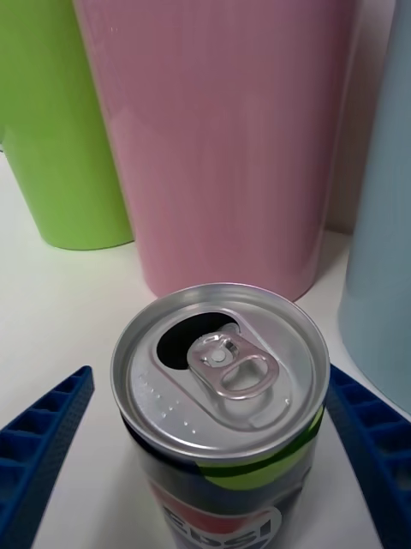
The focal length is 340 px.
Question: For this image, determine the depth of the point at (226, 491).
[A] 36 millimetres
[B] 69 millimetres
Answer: [B] 69 millimetres

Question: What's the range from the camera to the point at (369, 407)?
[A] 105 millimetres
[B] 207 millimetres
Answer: [A] 105 millimetres

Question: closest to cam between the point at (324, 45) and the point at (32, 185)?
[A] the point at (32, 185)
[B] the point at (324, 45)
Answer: [B] the point at (324, 45)

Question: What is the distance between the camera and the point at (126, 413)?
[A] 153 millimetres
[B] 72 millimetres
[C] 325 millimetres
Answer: [B] 72 millimetres

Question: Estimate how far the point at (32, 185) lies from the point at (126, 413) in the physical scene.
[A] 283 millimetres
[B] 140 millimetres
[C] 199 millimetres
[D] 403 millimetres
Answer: [A] 283 millimetres

